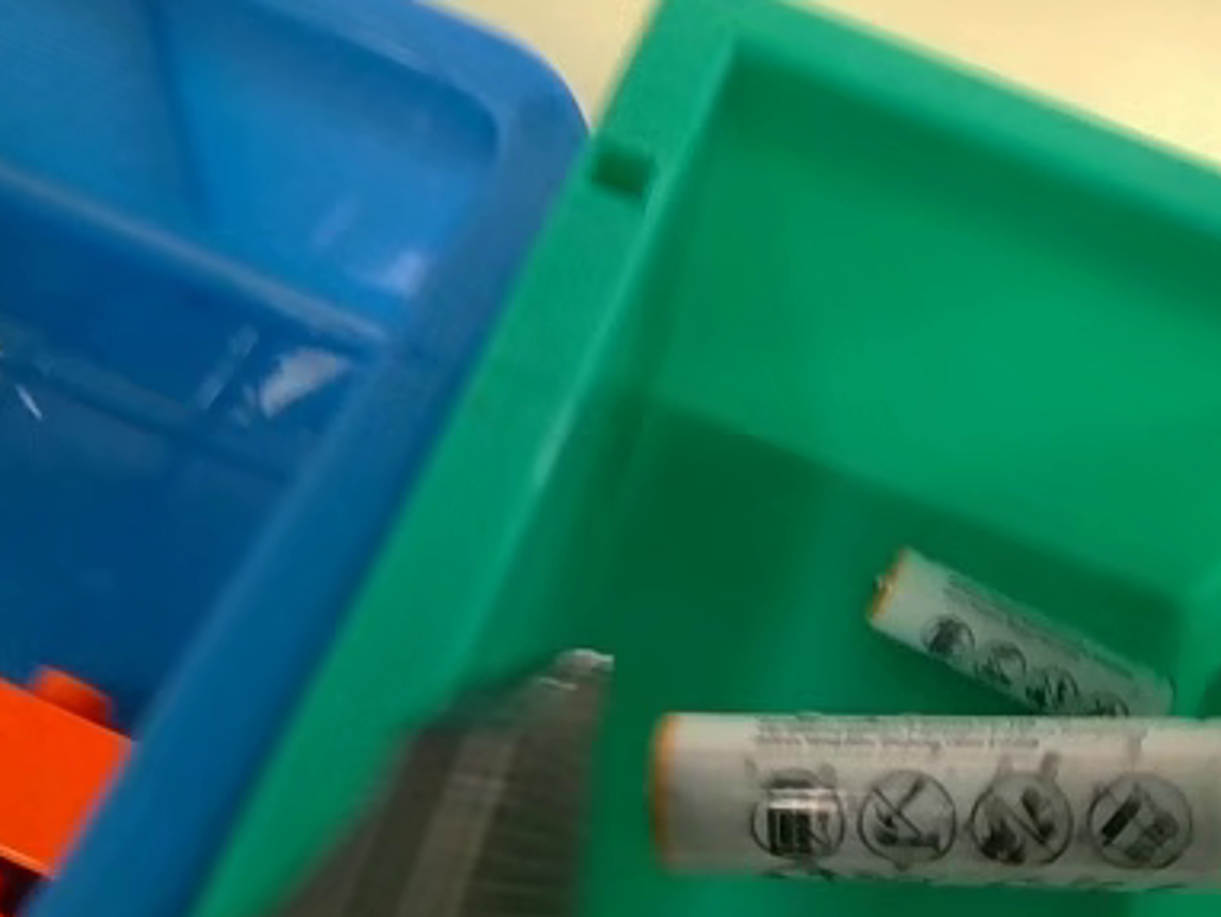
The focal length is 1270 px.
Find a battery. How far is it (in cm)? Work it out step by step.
Location: (890, 797)
Opposite edges: (947, 880), (951, 717)
Size in the image = √((951 − 947)² + (880 − 717)²) = 163 px
True size ≈ 1.4 cm
Depth = focal length × true size ÷ size in the image = 1270 × 1.4 ÷ 163 = 10.9 cm
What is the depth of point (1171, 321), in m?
0.159
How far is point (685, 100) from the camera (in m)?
0.138
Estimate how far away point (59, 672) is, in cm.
16.7
